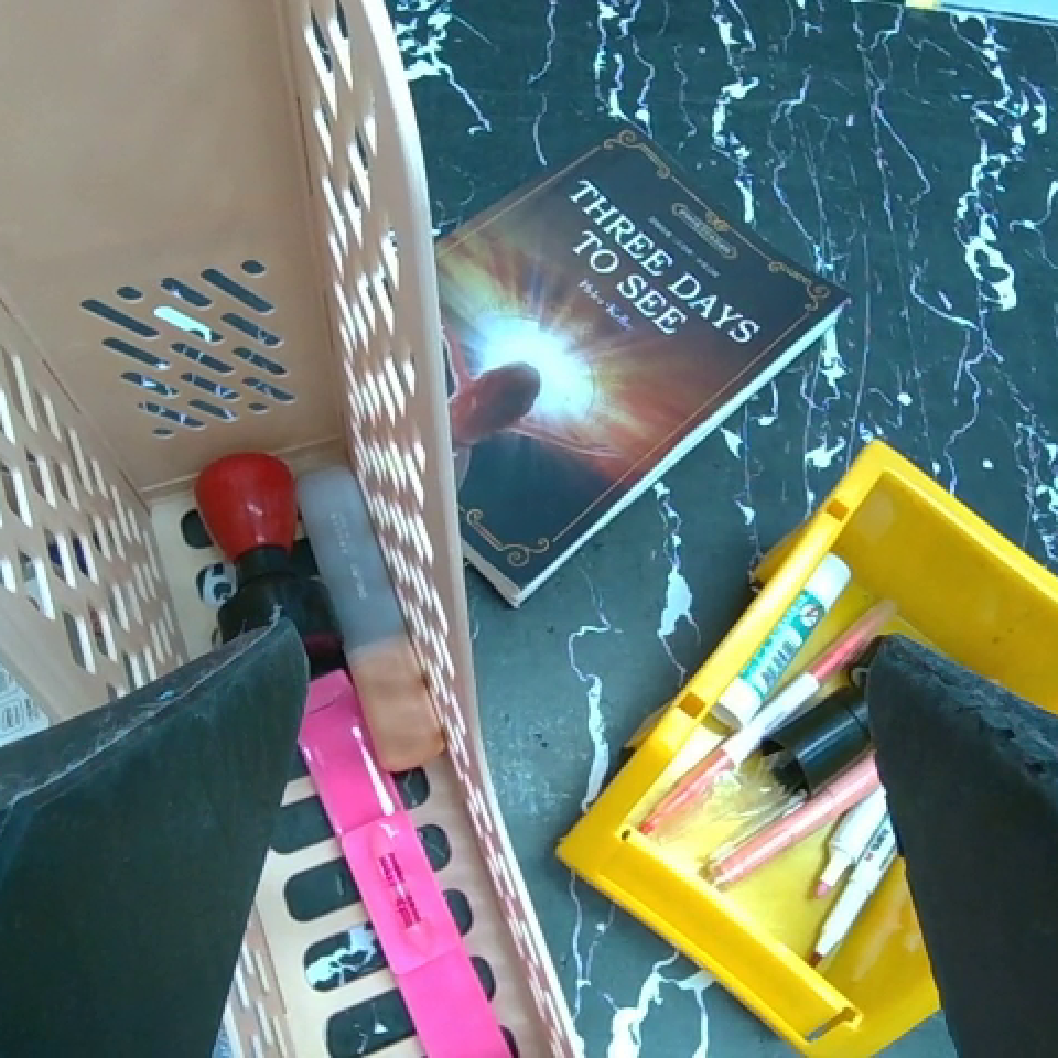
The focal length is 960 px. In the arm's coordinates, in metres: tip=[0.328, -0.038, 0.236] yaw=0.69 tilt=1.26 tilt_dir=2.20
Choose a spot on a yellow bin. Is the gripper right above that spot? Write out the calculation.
Yellow bin: at (999, 585)
Going straight down, the gripper lands at: (492, 774)
Gap right in the picture ~ 0.182 m
Gap up in the picture ~ 0.073 m
Picture right, in the arm's axes = (cos(yaw), sin(yaw)) = (cos(0.69), sin(0.69)) = (0.771, 0.637)
Picture up, in the arm's axes = (-sin(yaw), cos(yaw)) = (-0.637, 0.771)
Move = gap right * picture right + gap up * picture up = 0.182 * (0.771, 0.637) + 0.073 * (-0.637, 0.771) = (0.094, 0.172) m
Target = tip + move = (0.328, -0.038) + (0.094, 0.172) = (0.422, 0.134) m
Length of the move = sqrt(0.094**2 + 0.172**2) = 0.196 m
Lined up (within 0.02 m)? 0.196 >= 0.02, so no
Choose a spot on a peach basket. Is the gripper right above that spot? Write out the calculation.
Peach basket: at (7, 199)
Going straight down, the gripper lands at: (492, 774)
Gap right in the picture ~ -0.120 m
Gap up in the picture ~ 0.106 m
Picture right, in the arm's axes = (cos(yaw), sin(yaw)) = (cos(0.69), sin(0.69)) = (0.771, 0.637)
Picture up, in the arm's axes = (-sin(yaw), cos(yaw)) = (-0.637, 0.771)
Move = gap right * picture right + gap up * picture up = -0.120 * (0.771, 0.637) + 0.106 * (-0.637, 0.771) = (-0.160, 0.005) m
Target = tip + move = (0.328, -0.038) + (-0.160, 0.005) = (0.168, -0.033) m
Length of the move = sqrt((-0.160)**2 + 0.005**2) = 0.160 m
Lined up (within 0.02 m)? 0.160 >= 0.02, so no
